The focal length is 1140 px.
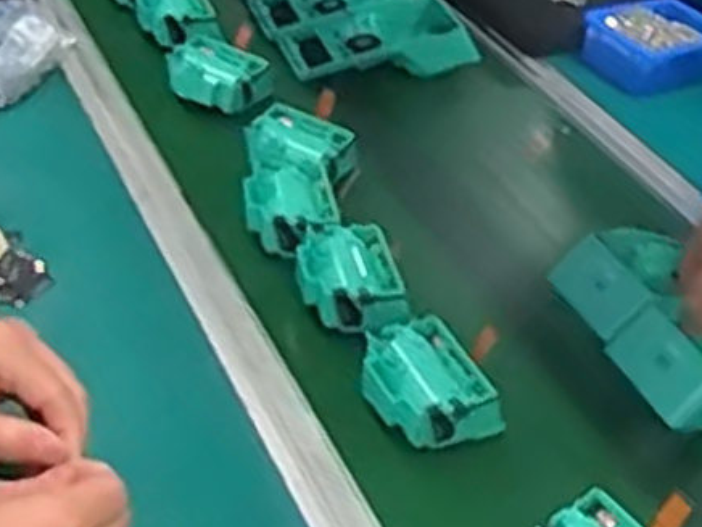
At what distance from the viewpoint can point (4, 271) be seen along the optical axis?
0.769 m

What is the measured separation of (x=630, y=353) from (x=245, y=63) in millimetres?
410

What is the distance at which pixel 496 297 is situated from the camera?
3.639ft

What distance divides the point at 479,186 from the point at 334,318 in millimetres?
338

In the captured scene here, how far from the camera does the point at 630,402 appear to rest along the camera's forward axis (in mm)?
770

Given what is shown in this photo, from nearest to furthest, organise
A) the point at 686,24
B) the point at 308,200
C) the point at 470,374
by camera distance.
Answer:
1. the point at 470,374
2. the point at 308,200
3. the point at 686,24

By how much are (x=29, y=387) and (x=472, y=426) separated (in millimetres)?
263

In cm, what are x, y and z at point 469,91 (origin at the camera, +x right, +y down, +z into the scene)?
(11.1, -16.2, 105.6)

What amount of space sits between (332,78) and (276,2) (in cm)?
14.0

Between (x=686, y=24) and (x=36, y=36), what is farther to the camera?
(x=686, y=24)

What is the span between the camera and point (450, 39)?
3.529ft

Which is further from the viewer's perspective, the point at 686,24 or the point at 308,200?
the point at 686,24

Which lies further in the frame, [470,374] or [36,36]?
[36,36]

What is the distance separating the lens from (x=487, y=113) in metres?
1.047

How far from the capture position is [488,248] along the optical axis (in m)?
1.089

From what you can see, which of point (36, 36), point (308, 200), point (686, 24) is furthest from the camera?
point (686, 24)

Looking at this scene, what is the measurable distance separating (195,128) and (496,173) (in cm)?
29.0

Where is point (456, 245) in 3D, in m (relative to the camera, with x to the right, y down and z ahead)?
(0.100, -0.018, 1.080)

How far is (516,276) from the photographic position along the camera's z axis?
1104 mm

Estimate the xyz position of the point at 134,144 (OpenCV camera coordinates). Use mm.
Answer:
(-170, -94, 888)

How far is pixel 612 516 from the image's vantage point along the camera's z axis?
64.3 centimetres

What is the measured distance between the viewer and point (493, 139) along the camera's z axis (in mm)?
1045

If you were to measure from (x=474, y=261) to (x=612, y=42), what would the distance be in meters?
0.249
